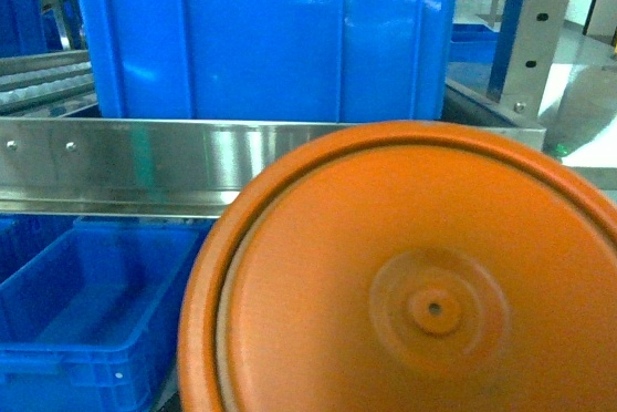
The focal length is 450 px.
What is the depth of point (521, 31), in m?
0.48
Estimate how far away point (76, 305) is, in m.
1.06
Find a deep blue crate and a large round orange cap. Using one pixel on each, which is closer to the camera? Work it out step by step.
Deep blue crate: pixel (321, 23), depth: about 36.8 cm
Large round orange cap: pixel (416, 289), depth: about 13.6 cm
Depths: 13.6 < 36.8
Closer: large round orange cap
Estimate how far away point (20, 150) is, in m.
0.40
